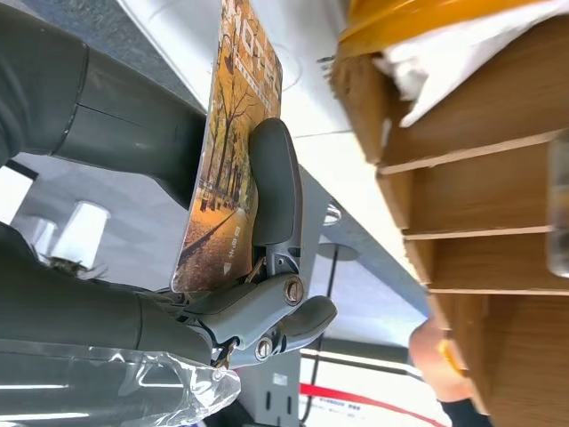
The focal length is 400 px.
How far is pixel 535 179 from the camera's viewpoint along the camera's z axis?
116 millimetres

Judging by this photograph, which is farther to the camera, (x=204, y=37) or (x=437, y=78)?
(x=204, y=37)

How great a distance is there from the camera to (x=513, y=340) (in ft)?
0.619

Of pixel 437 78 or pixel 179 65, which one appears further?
pixel 179 65

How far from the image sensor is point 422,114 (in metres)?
0.116

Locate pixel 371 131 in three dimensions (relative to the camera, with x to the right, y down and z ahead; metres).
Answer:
(0.025, -0.024, 0.117)

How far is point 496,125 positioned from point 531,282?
5.4 centimetres

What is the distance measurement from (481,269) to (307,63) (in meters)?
0.099

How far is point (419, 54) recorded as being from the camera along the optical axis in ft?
0.341

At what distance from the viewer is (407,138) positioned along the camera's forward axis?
11.9cm

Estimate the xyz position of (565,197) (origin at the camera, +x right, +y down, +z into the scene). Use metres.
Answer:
(0.053, -0.003, 0.079)

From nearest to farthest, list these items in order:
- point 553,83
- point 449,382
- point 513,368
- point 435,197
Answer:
point 553,83 → point 435,197 → point 513,368 → point 449,382

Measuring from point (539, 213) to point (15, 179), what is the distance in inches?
109.45

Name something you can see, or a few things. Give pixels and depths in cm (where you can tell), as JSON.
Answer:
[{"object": "room key card", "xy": [227, 160]}, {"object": "box", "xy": [481, 143], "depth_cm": 10.5}]

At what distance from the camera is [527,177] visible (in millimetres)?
118

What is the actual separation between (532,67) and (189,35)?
0.115 meters

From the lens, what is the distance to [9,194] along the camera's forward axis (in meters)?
2.261

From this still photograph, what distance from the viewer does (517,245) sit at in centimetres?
13.5
